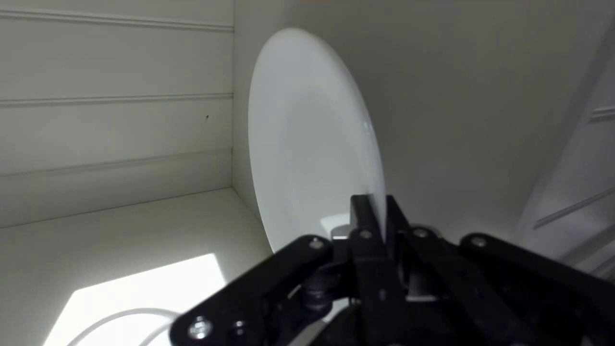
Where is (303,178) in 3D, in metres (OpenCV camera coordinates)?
(-0.004, 0.002, 0.240)

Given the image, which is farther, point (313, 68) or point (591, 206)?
point (591, 206)

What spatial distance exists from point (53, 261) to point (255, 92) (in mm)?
211

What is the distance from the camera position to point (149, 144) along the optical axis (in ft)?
1.13

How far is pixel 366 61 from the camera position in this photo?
0.19m

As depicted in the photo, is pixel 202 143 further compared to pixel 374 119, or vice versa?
pixel 202 143

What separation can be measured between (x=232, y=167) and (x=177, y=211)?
3.04 inches

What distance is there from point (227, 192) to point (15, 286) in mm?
199

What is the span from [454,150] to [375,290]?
3.42 inches

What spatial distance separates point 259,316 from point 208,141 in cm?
30.9

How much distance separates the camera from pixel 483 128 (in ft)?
0.46

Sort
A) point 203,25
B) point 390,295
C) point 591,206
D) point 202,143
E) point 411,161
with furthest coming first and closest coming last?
1. point 202,143
2. point 203,25
3. point 591,206
4. point 411,161
5. point 390,295

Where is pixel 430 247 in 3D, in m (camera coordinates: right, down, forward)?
(0.040, 0.024, 0.117)

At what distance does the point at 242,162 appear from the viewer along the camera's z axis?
37.4 centimetres

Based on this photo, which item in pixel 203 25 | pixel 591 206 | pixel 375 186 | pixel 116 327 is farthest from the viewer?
pixel 203 25

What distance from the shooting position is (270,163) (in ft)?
0.85

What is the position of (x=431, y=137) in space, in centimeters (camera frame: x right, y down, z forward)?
(5.6, -1.7, 16.1)

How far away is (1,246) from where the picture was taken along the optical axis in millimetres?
287

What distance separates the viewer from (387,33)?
0.560 feet

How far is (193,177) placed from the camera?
38.4cm

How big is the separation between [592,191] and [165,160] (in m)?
0.36

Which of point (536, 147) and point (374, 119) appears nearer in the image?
point (536, 147)

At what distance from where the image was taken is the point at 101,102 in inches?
12.06
